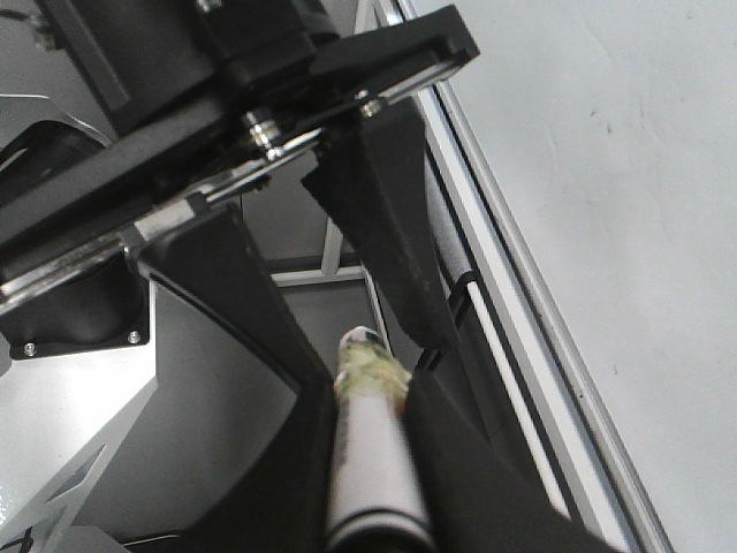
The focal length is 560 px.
Operator: Depth reading at the white marker seen at column 374, row 461?
Robot: about 0.082m
Operator: Which one is deeper in the image, point column 646, row 118 or point column 555, row 474?
Robot: point column 555, row 474
Operator: Can you estimate how far the white marker seen at column 374, row 461 is from point column 646, row 118?
Robot: about 0.279m
